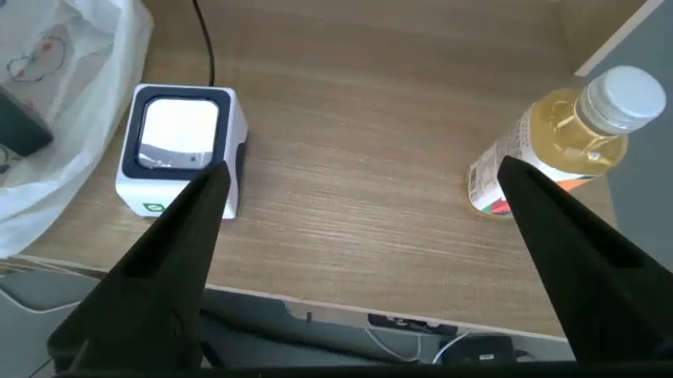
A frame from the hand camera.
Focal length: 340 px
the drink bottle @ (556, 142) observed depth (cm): 23.8
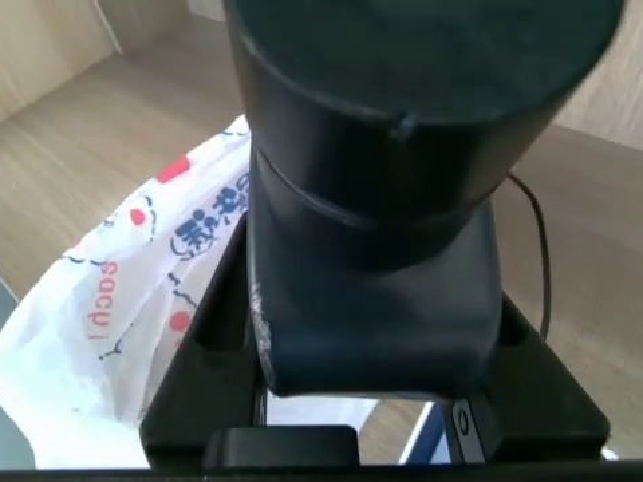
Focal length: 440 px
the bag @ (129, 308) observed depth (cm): 32.3
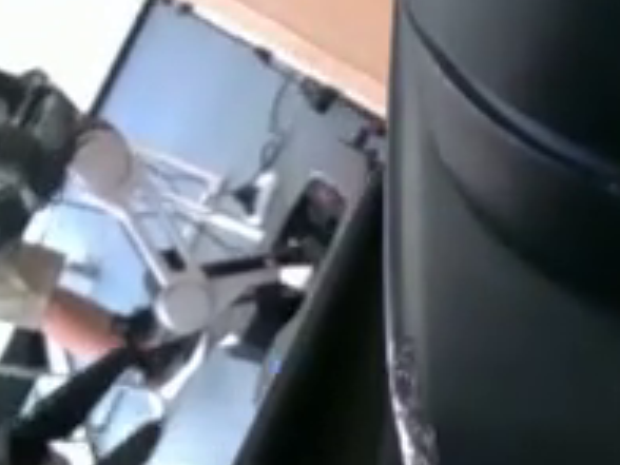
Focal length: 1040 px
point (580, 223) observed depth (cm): 5.8
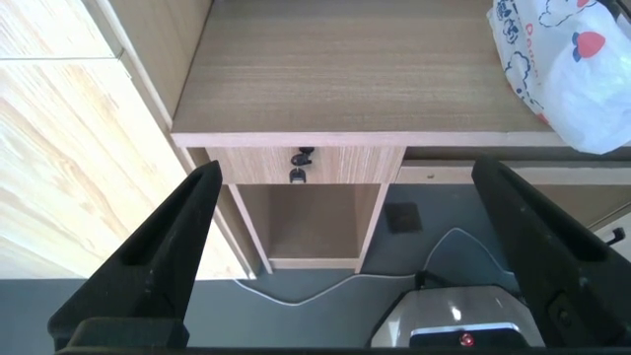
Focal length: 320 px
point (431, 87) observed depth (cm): 46.2
